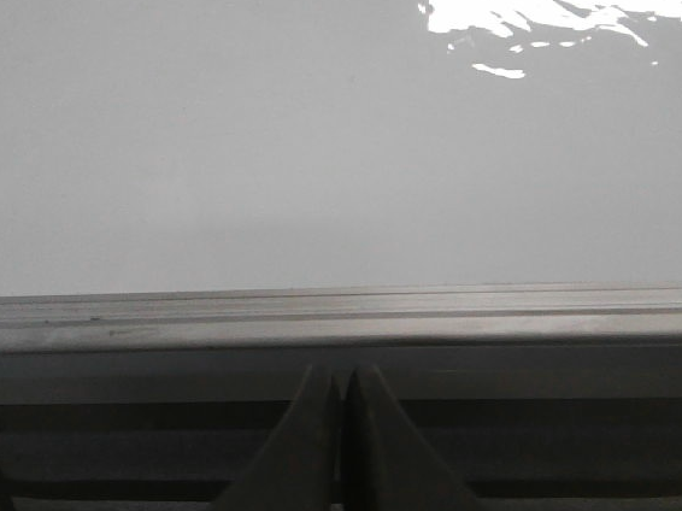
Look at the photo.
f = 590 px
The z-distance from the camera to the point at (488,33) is 9 inches.
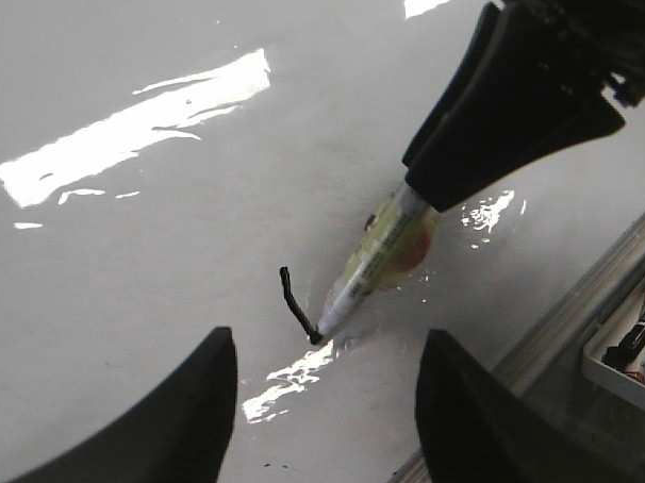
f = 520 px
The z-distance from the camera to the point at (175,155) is 10 inches.
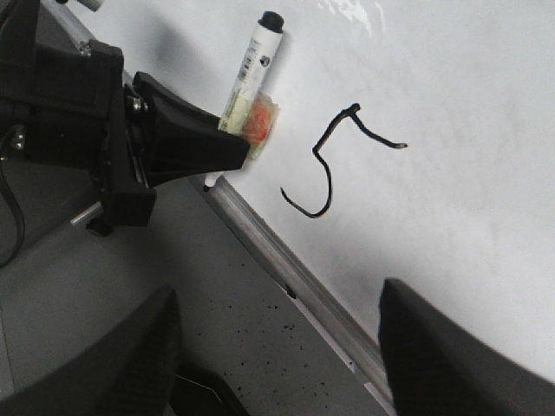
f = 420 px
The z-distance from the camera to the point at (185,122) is 10 inches.
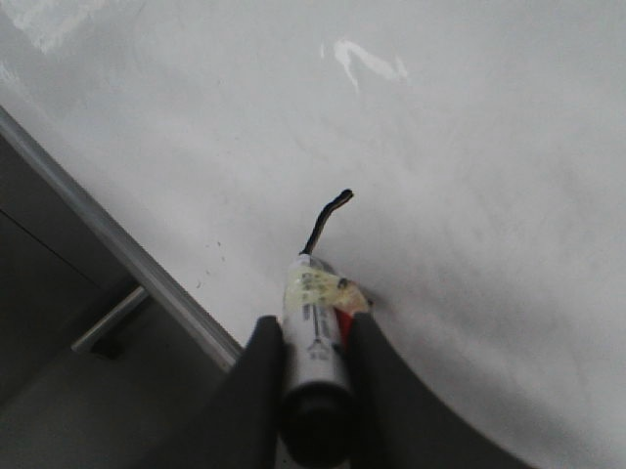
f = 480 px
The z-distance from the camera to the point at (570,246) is 6 inches.
